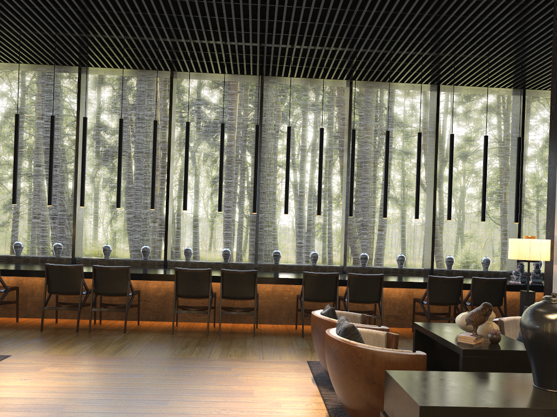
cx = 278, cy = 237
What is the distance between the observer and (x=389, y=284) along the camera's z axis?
6.60 metres

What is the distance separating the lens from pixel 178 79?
26.4ft

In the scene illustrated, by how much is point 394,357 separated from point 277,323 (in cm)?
399

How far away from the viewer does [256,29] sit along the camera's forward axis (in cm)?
648

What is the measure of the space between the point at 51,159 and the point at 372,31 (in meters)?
4.83

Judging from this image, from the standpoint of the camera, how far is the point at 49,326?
6177 millimetres

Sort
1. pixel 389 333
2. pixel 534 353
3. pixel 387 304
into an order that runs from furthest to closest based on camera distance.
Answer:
1. pixel 387 304
2. pixel 389 333
3. pixel 534 353

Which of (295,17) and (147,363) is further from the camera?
(295,17)

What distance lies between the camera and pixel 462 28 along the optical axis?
608cm

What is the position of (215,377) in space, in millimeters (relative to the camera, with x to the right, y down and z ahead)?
(-553, 1235, 4238)

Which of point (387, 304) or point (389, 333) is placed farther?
point (387, 304)

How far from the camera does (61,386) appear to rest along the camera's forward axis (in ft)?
12.6

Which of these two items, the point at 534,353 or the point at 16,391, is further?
the point at 16,391

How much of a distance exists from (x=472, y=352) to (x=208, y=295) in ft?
11.6

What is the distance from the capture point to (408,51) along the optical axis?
6.90 metres

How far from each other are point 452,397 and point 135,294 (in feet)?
15.7

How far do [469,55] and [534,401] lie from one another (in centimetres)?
587

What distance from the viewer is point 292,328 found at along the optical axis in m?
6.60

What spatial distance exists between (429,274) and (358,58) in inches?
147

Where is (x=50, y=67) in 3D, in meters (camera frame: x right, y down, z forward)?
(-3.77, -2.81, 7.95)

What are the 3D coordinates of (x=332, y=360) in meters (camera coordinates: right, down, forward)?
(0.36, 0.82, 3.21)

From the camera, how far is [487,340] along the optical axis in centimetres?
365

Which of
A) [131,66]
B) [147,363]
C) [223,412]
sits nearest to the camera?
[223,412]
